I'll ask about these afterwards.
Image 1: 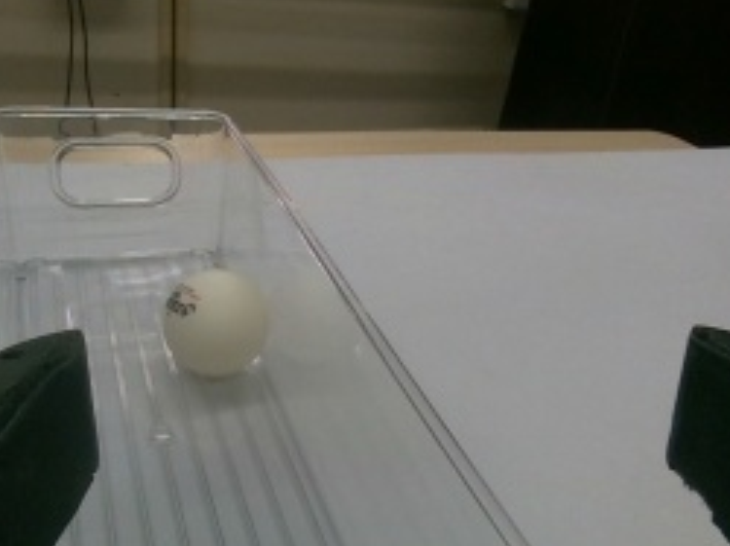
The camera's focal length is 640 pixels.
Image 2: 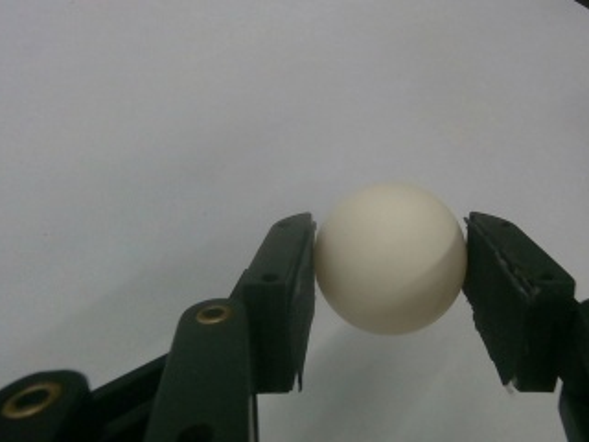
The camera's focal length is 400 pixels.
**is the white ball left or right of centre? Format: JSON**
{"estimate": "right"}

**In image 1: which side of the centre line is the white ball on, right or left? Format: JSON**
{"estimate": "left"}

